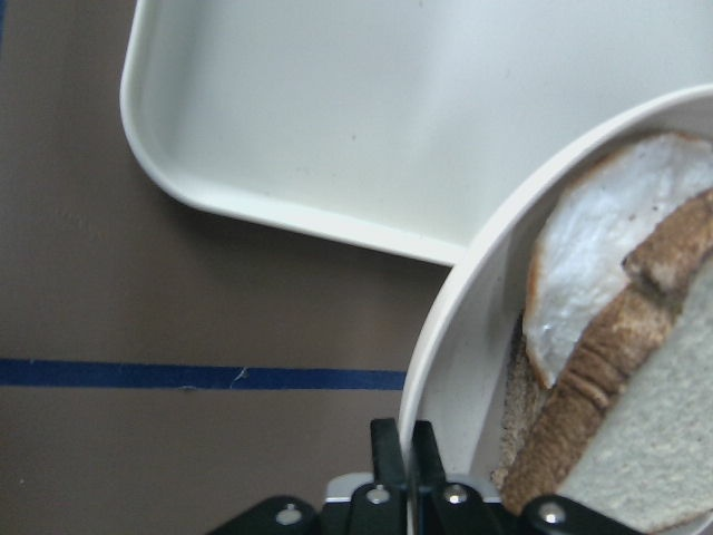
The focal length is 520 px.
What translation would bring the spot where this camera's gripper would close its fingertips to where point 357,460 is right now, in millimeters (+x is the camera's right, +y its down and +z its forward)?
(-14, 37, 96)

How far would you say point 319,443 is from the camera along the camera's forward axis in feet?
0.795

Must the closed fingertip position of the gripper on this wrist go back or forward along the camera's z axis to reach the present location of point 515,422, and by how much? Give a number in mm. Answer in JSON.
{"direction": "forward", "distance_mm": 20}

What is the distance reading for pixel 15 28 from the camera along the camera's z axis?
0.154 metres

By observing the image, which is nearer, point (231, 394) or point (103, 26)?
point (103, 26)

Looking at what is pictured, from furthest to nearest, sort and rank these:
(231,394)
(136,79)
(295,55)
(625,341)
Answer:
(231,394), (295,55), (136,79), (625,341)

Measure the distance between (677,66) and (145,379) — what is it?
0.325 metres

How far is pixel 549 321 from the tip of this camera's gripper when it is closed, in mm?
62

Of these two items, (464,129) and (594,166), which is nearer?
(594,166)

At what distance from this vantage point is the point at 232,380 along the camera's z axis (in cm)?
21.4

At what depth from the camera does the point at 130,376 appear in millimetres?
194

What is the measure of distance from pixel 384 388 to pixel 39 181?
16.8 cm

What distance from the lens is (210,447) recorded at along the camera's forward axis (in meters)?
0.217

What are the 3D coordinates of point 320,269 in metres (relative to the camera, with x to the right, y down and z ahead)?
(-0.017, 0.000, 0.221)

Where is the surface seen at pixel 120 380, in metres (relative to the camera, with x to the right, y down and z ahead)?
(-0.089, 0.041, 0.193)

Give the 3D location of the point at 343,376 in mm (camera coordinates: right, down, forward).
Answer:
(-7, 49, 240)

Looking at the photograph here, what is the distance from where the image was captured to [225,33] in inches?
7.07

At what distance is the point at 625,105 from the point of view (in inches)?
11.18

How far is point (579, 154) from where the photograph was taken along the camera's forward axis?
15.4cm

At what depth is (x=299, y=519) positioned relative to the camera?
0.104 meters

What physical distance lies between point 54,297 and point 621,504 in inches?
8.06

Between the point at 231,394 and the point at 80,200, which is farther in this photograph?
the point at 231,394

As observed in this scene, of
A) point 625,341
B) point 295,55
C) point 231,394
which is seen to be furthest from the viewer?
point 231,394

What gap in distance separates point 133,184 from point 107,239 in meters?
0.021

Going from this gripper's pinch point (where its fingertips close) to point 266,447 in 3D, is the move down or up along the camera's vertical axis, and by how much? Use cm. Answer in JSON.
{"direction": "down", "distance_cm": 2.2}

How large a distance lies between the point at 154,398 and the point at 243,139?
0.345 feet

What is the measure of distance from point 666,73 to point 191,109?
0.266 m
